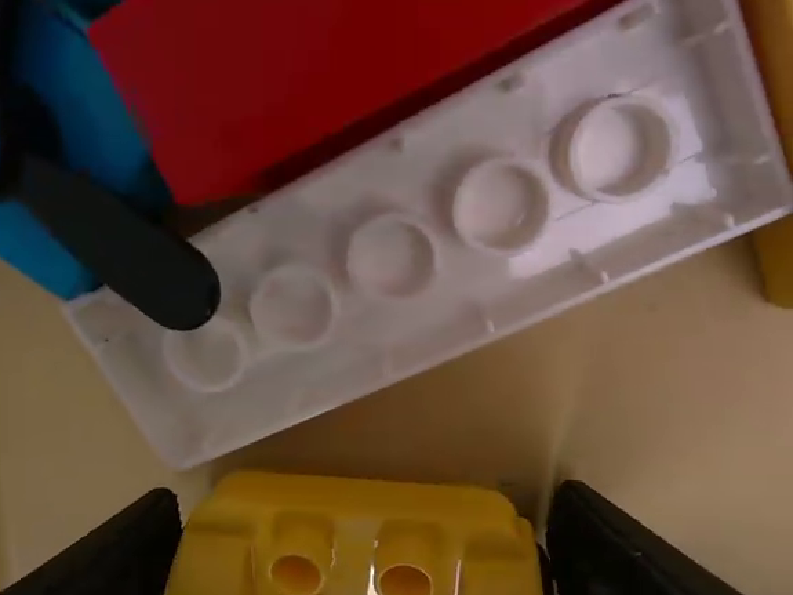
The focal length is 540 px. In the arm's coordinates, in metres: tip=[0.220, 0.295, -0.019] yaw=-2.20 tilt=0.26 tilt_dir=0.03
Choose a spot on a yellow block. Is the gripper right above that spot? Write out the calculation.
Yellow block: pixel (350, 579)
Going straight down, the gripper lands at: (366, 515)
Error right in the picture ≈ 0.000 m
Error up in the picture ≈ -0.001 m
Picture right, in the arm's axes = (cos(yaw), sin(yaw)) = (cos(-2.20), sin(-2.20)) = (-0.589, -0.808)
Picture up, in the arm's axes = (-sin(yaw), cos(yaw)) = (0.808, -0.589)
Move = error right × picture right + error up × picture up = 0.000 × (-0.589, -0.808) + (-0.001) × (0.808, -0.589) = (-0.001, 0.001) m
Goal = tip + move = (0.220, 0.295) + (-0.001, 0.001) = (0.219, 0.296) m
Length of the move = √((-0.001)² + 0.001²) = 0.001 m
Lined up (within 0.02 m)? 0.001 < 0.02, so yes
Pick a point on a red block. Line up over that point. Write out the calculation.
Red block: pixel (324, 65)
Going straight down, the gripper lands at: (366, 515)
Error right in the picture ≈ 0.001 m
Error up in the picture ≈ 0.067 m
Picture right, in the arm's axes = (cos(yaw), sin(yaw)) = (cos(-2.20), sin(-2.20)) = (-0.589, -0.808)
Picture up, in the arm's axes = (-sin(yaw), cos(yaw)) = (0.808, -0.589)
Move = error right × picture right + error up × picture up = 0.001 × (-0.589, -0.808) + 0.067 × (0.808, -0.589) = (0.054, -0.040) m
Goal = tip + move = (0.220, 0.295) + (0.054, -0.040) = (0.274, 0.255) m
Length of the move = √(0.054² + (-0.040)²) = 0.067 m
Lined up already (within 0.02 m)? 0.067 ≥ 0.02, so no
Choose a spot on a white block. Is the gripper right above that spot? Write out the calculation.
White block: pixel (421, 247)
Going straight down, the gripper lands at: (366, 515)
Error right in the picture ≈ 0.009 m
Error up in the picture ≈ 0.047 m
Picture right, in the arm's axes = (cos(yaw), sin(yaw)) = (cos(-2.20), sin(-2.20)) = (-0.589, -0.808)
Picture up, in the arm's axes = (-sin(yaw), cos(yaw)) = (0.808, -0.589)
Move = error right × picture right + error up × picture up = 0.009 × (-0.589, -0.808) + 0.047 × (0.808, -0.589) = (0.033, -0.035) m
Goal = tip + move = (0.220, 0.295) + (0.033, -0.035) = (0.253, 0.260) m
Length of the move = √(0.033² + (-0.035)²) = 0.048 m
Lined up (within 0.02 m)? 0.048 ≥ 0.02, so no
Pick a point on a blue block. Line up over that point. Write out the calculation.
Blue block: pixel (76, 94)
Going straight down, the gripper lands at: (366, 515)
Error right in the picture ≈ -0.033 m
Error up in the picture ≈ 0.067 m
Picture right, in the arm's axes = (cos(yaw), sin(yaw)) = (cos(-2.20), sin(-2.20)) = (-0.589, -0.808)
Picture up, in the arm's axes = (-sin(yaw), cos(yaw)) = (0.808, -0.589)
Move = error right × picture right + error up × picture up = -0.033 × (-0.589, -0.808) + 0.067 × (0.808, -0.589) = (0.074, -0.013) m
Goal = tip + move = (0.220, 0.295) + (0.074, -0.013) = (0.294, 0.282) m
Length of the move = √(0.074² + (-0.013)²) = 0.075 m
Lined up already (within 0.02 m)? 0.075 ≥ 0.02, so no
